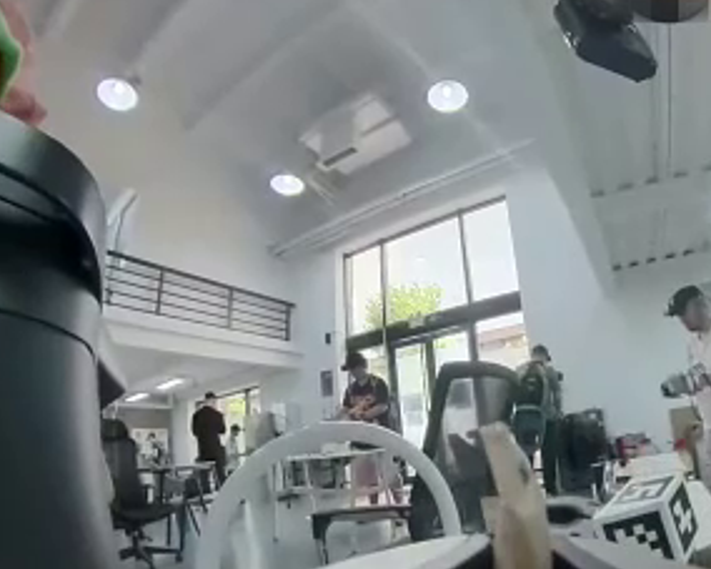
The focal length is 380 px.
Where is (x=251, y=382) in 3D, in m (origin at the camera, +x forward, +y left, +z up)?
(8.030, 2.191, -1.926)

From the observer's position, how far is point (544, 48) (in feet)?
4.972

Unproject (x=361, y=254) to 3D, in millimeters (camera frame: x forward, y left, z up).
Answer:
(7242, -106, 552)

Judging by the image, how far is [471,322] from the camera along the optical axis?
5.370 metres

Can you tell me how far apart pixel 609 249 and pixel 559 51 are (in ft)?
9.056

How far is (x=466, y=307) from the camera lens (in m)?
5.478

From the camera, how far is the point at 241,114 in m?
6.499

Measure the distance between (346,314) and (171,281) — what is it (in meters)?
2.941

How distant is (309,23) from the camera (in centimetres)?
501.2

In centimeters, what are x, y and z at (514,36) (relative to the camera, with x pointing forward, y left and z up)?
(140.3, -56.9, 107.6)

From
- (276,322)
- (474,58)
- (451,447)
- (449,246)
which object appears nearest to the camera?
(451,447)

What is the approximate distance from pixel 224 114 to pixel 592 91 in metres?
6.034

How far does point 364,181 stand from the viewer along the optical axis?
6.793 metres

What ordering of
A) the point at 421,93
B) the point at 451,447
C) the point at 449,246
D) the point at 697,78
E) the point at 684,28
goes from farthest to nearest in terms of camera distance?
the point at 449,246
the point at 421,93
the point at 697,78
the point at 684,28
the point at 451,447

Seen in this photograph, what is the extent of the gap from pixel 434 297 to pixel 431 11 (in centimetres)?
387.0

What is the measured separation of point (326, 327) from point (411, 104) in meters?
3.932

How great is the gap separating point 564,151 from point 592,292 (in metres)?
2.981

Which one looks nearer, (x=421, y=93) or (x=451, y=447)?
(x=451, y=447)

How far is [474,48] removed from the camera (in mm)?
4241

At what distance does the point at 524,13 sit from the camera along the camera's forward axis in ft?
4.430

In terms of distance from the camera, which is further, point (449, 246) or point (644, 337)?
point (449, 246)

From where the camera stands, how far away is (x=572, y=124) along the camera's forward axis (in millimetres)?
1957

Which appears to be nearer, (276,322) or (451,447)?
(451,447)
